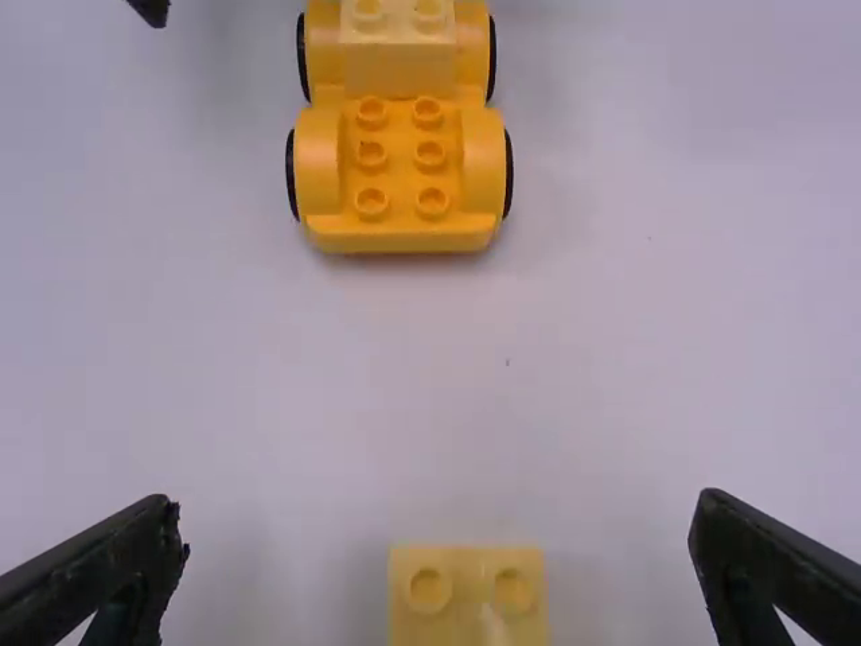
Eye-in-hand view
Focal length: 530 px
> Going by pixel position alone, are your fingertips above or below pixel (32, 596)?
Above
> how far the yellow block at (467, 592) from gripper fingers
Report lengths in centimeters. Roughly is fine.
Approximately 2 centimeters
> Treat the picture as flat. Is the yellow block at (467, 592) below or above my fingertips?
Below
